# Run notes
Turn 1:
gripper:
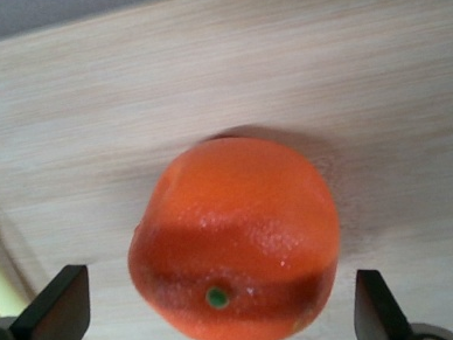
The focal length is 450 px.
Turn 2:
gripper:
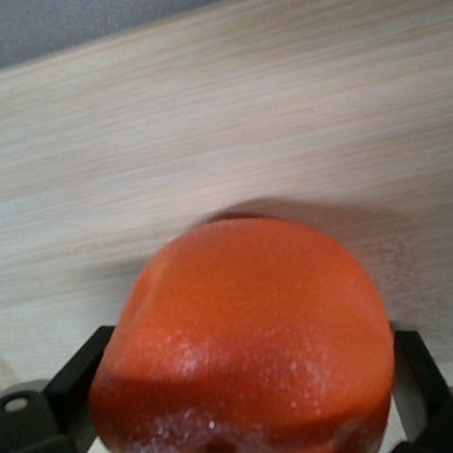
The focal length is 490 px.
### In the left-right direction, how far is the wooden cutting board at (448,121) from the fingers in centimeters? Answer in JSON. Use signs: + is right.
{"right_cm": 5.2}

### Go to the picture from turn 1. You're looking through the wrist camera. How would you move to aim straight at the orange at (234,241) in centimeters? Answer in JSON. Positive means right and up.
{"right_cm": 0.5, "up_cm": 2.9}

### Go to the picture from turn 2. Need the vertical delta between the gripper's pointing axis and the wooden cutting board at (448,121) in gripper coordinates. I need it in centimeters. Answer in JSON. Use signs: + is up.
{"up_cm": 8.0}

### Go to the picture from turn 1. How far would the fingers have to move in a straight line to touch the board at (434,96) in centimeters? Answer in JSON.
{"result_cm": 10.7}

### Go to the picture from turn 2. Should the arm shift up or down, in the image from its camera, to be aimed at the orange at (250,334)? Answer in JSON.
{"result": "up"}

